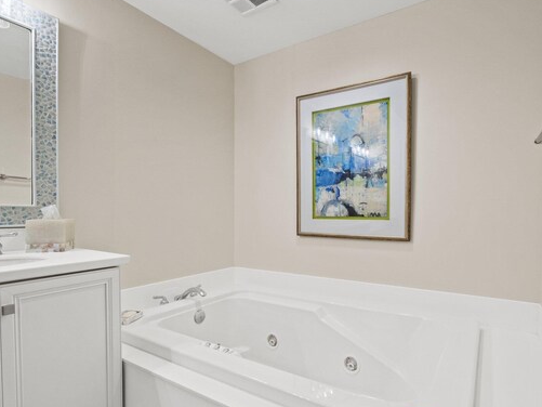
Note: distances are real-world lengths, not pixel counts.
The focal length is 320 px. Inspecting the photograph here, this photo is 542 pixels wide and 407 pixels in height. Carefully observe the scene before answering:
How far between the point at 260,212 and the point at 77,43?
57.9 inches

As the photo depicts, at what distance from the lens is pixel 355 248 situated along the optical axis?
2.02 metres

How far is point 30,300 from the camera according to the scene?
3.76 feet

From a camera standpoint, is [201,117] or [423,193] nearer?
[423,193]

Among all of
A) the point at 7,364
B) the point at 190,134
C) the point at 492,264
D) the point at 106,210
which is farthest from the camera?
the point at 190,134

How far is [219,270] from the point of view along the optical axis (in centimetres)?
249

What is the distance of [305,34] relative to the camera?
2171mm

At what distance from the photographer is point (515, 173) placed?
4.87 feet

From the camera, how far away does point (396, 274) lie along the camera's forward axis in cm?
184

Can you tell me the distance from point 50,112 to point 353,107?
5.40 feet

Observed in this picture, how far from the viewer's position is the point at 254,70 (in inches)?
99.7

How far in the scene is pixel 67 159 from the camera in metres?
1.75

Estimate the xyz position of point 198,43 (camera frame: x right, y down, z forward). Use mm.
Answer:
(-504, -1137, 2368)

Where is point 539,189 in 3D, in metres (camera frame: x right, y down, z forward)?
(1.30, -0.07, 1.42)

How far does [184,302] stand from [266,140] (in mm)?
1291

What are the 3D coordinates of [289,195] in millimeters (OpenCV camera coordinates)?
(145, -57, 2327)

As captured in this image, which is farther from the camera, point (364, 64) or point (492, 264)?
point (364, 64)

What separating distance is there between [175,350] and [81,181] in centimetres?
104

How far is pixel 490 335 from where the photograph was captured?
1427 mm

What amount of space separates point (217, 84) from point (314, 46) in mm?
790

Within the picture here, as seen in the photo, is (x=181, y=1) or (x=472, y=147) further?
(x=181, y=1)

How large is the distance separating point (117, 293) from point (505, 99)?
2.05 m

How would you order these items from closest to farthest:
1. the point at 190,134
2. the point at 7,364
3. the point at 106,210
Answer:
1. the point at 7,364
2. the point at 106,210
3. the point at 190,134
